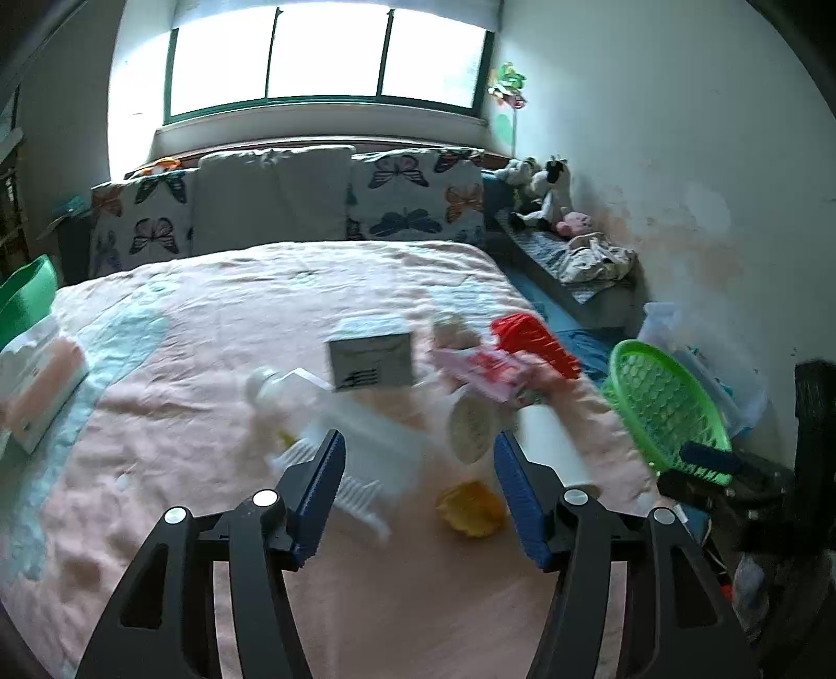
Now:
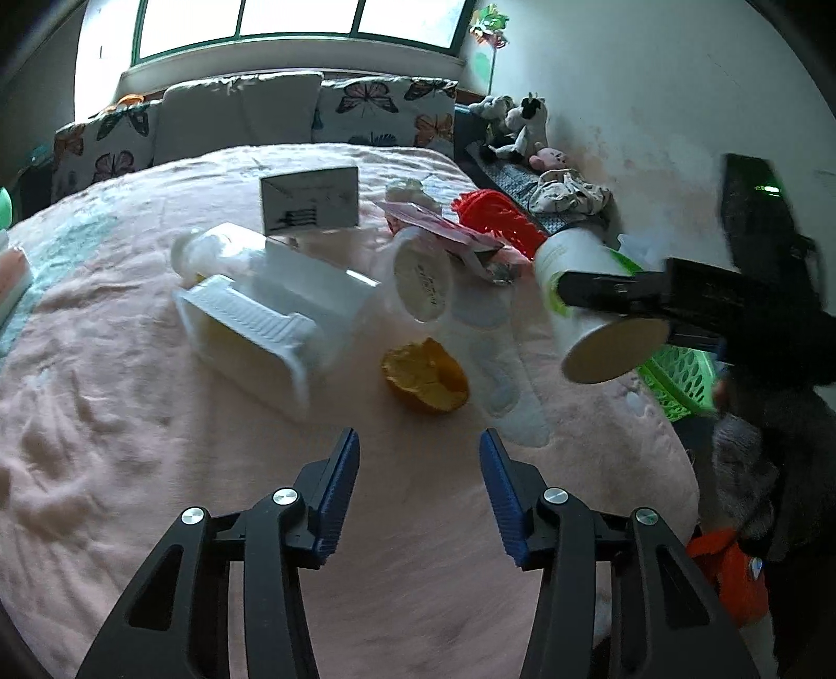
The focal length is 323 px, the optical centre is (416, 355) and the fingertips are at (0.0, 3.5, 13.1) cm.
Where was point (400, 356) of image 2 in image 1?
[452, 495]
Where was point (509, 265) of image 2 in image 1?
[543, 384]
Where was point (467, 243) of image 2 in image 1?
[509, 395]
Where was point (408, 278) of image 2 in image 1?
[459, 430]
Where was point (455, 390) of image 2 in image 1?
[494, 522]
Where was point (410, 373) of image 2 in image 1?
[460, 505]
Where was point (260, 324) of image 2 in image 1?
[349, 494]
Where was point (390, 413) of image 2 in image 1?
[443, 540]
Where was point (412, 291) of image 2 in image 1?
[462, 441]
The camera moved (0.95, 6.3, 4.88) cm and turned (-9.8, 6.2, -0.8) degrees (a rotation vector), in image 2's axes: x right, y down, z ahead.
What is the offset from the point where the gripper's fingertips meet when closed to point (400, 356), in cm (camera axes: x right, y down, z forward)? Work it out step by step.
Match in image 1: (452, 495)
Lens distortion: too large to triangulate
Depth ≈ 17.7 cm
Right of the camera = (x - centre x) * depth / focal length = (400 - 416) * 17.7 / 323 = -0.9 cm
Down from the camera = (y - centre y) * depth / focal length = (356 - 355) * 17.7 / 323 = 0.1 cm
From the fingertips = (right, down, depth) - fingertips = (-0.9, 0.1, 17.7) - (0.0, 3.5, 13.1) = (-0.9, -3.4, 4.6) cm
Would the fingertips close on that exact spot? no
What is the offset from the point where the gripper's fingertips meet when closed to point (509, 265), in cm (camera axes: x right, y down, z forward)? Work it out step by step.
Match in image 1: (543, 384)
Lens distortion: too large to triangulate
Depth ≈ 28.9 cm
Right of the camera ≈ 8.8 cm
Down from the camera ≈ -8.5 cm
From the fingertips = (right, down, depth) - fingertips = (8.8, -8.5, 28.9) - (0.0, 3.5, 13.1) = (8.8, -12.0, 15.8) cm
Would the fingertips close on that exact spot? no
